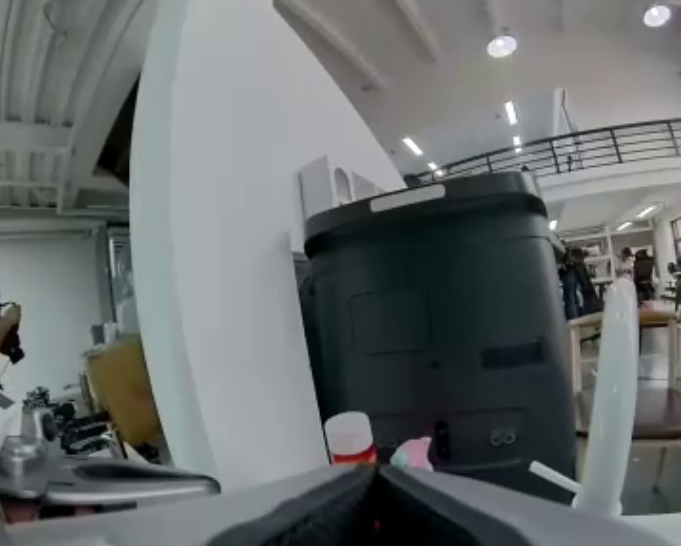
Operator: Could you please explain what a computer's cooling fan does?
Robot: It moves air through the computer to carry heat away from its parts.
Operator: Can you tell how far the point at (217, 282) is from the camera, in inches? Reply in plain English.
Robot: As far as I can tell, the point at (217, 282) is 17.4 inches from the camera.
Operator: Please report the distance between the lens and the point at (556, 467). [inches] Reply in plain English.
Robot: The camera is separated from the point at (556, 467) by 15.5 inches.
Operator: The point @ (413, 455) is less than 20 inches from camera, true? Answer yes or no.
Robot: yes
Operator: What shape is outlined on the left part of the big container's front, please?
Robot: A rectangle with rounded corners
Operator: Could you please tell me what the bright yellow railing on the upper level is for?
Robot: The railing is black, not yellow.
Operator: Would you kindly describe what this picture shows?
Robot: A wide-angle indoor view shows a large dark container beside a white panel, with small objects in front of it, gripper parts at the bottom, and a bright room with a railed upper level behind.
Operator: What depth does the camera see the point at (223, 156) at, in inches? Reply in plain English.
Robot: The estimated depth of the point at (223, 156) from the camera is 19.5 inches.
